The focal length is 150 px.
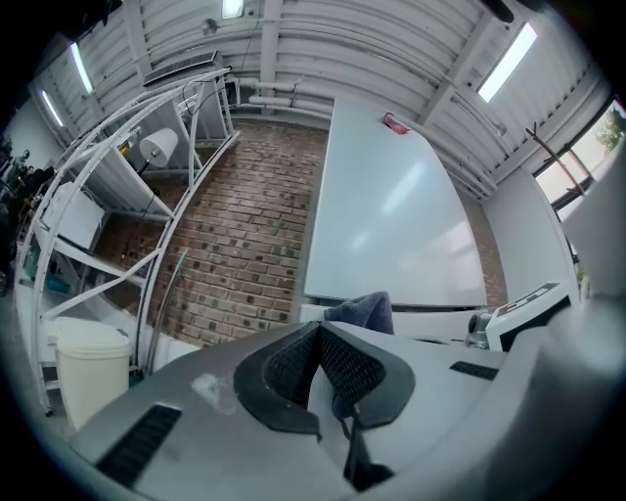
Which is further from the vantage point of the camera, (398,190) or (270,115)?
(270,115)

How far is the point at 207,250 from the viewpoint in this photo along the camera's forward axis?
2.479 ft

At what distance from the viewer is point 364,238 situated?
0.745 ft

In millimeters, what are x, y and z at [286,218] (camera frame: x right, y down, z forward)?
(-196, -198, 927)

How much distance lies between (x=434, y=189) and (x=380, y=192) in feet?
0.808

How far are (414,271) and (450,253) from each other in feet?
0.483

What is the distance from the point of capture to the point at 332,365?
0.257ft

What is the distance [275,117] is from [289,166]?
3.265ft

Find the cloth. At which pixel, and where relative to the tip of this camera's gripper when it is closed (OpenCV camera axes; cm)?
(363, 311), offset (3.7, 0.7, 2.6)

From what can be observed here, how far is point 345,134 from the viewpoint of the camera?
0.352 m

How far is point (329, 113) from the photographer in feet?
4.040

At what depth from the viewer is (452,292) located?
0.230m

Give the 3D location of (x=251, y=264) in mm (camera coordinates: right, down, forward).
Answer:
(-359, 83, 781)

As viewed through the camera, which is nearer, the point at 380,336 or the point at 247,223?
the point at 380,336

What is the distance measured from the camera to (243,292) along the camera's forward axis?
720mm

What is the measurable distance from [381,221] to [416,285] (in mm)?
124

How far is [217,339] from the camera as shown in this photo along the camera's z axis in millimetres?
605

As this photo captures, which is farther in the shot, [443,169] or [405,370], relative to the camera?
[443,169]
